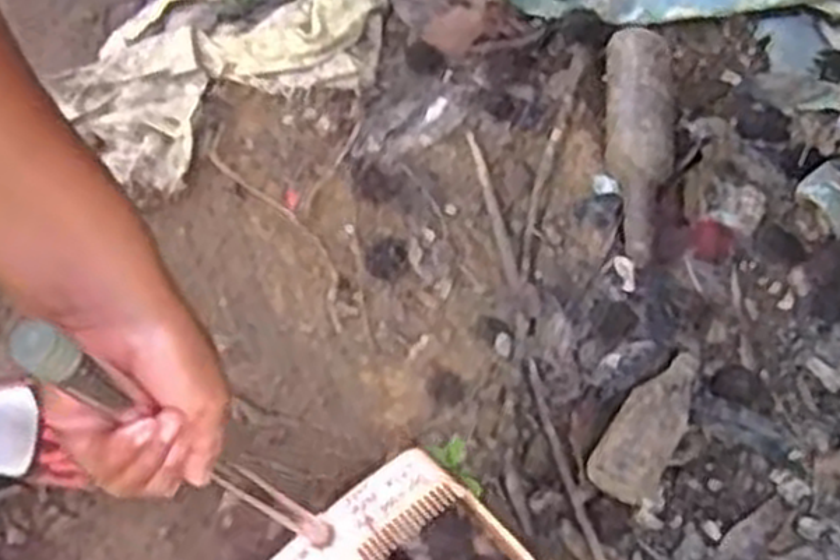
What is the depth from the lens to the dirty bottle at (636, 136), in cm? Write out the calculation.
Edges: (639, 28), (639, 272)
Actual size parallel to the image plane: about 29.1 cm
Apparent size = 272 - 28 = 244 px
Focal length: about 1110 px
Depth = focal length * actual size / apparent size = 1110 * 29.1 / 244 = 132.4 cm
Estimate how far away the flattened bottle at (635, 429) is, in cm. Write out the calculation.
Edges: (682, 351), (618, 503)
Actual size parallel to the image plane: about 17.5 cm
Apparent size = sqrt((682 - 618)^2 + (503 - 351)^2) = 165 px
Depth = focal length * actual size / apparent size = 1110 * 17.5 / 165 = 117.7 cm
